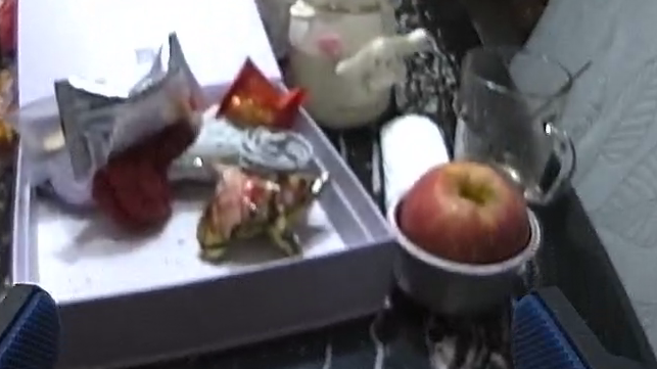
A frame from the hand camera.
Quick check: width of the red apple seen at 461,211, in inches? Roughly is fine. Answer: Approximately 3 inches
